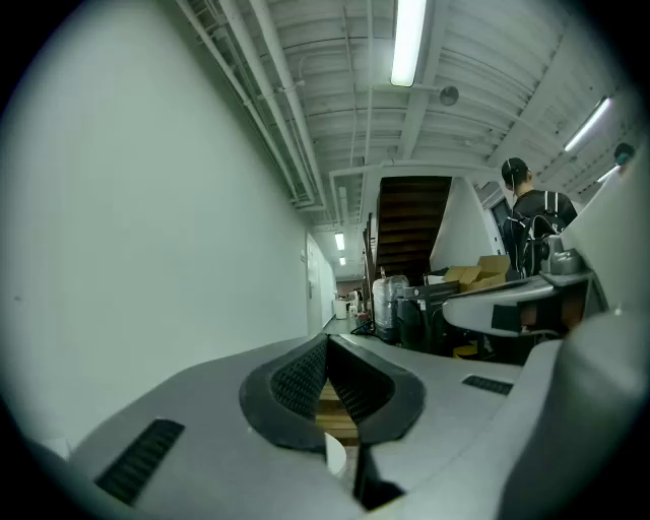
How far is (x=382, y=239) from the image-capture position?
270.3 cm

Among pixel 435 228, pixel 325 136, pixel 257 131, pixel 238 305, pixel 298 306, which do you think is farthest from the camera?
pixel 435 228

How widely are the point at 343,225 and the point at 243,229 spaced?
2.495 metres

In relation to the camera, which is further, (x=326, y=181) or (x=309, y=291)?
(x=309, y=291)

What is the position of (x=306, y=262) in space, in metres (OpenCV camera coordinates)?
(-0.355, 0.086, 2.702)

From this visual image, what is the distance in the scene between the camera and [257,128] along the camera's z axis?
1.189m

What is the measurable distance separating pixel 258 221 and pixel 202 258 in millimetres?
685

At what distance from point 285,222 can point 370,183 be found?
4.376ft

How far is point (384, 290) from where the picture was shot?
2.377 metres

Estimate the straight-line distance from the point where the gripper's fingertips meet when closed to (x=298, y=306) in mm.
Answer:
2077

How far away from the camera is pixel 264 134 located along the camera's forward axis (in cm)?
109.8

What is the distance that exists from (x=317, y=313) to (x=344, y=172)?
2.596 meters

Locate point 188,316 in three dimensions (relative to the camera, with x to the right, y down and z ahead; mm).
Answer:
(-630, 269, 537)

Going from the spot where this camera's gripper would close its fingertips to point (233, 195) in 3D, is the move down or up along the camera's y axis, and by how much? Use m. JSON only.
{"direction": "up", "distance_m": 0.493}

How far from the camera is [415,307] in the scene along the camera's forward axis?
145.4 cm

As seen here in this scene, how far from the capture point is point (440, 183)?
1887mm

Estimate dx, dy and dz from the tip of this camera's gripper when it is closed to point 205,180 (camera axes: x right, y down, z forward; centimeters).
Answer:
(-69.8, -49.8, 58.0)

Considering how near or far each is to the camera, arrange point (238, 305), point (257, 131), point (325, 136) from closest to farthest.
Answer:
point (238, 305)
point (257, 131)
point (325, 136)

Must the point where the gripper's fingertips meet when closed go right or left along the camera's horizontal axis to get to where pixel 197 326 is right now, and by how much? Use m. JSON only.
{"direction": "left", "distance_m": 0.627}

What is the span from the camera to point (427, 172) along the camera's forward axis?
5.321 feet

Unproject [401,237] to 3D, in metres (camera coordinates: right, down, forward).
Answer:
(1.405, -0.384, 2.680)

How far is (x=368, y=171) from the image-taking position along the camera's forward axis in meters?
1.695

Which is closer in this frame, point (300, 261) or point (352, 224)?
point (300, 261)

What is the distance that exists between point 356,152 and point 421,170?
0.860 m

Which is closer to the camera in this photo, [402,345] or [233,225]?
[233,225]

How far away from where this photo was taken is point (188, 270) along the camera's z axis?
1.893 feet

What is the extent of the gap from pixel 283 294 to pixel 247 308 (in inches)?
25.92
